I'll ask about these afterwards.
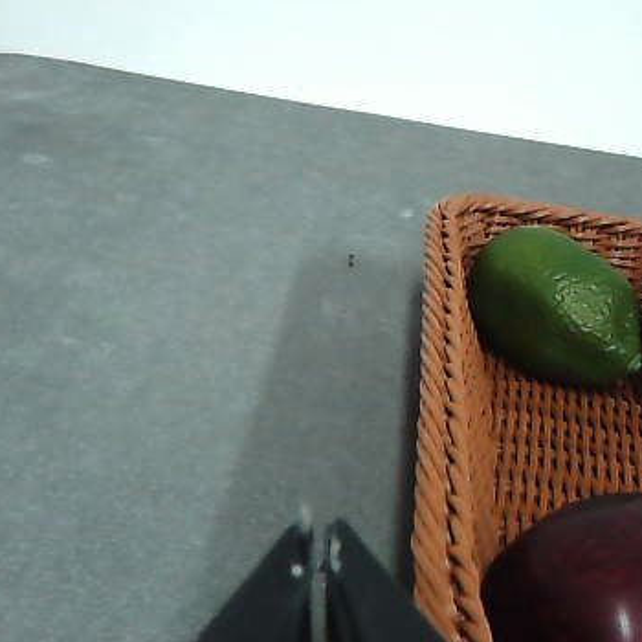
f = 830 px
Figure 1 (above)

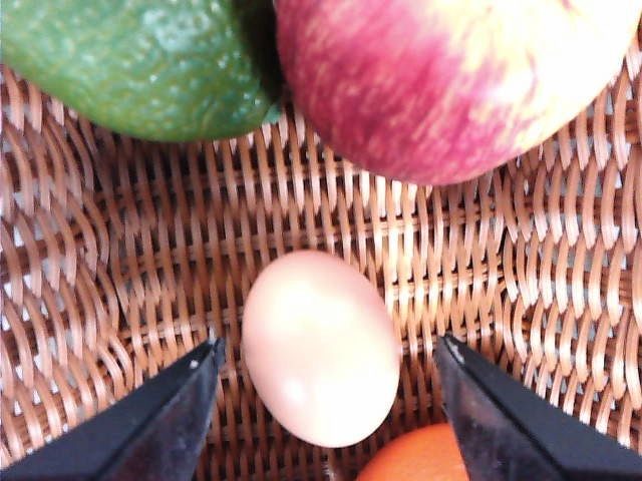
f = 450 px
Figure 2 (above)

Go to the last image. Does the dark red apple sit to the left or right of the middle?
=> right
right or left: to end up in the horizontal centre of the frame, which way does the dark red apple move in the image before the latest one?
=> left
